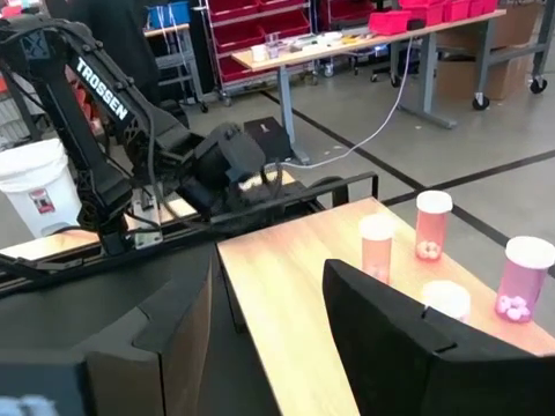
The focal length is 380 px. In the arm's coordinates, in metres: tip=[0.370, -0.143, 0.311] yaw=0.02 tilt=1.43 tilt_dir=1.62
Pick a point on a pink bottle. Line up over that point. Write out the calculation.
Pink bottle: at (531, 252)
Spot straight below the gripper: below the picture
Gap right in the picture ≈ 0.174 m
Gap up in the picture ≈ 0.120 m
Picture right, in the arm's axes = (cos(yaw), sin(yaw)) = (cos(0.02), sin(0.02)) = (1.000, 0.020)
Picture up, in the arm's axes = (-sin(yaw), cos(yaw)) = (-0.020, 1.000)
Move = gap right × picture right + gap up × picture up = 0.174 × (1.000, 0.020) + 0.120 × (-0.020, 1.000) = (0.172, 0.123) m
New position = tip + move = (0.370, -0.143) + (0.172, 0.123) = (0.542, -0.020) m
Length of the move = √(0.172² + 0.123²) = 0.211 m
Lined up to begin with (within 0.02 m)? 0.211 ≥ 0.02, so no
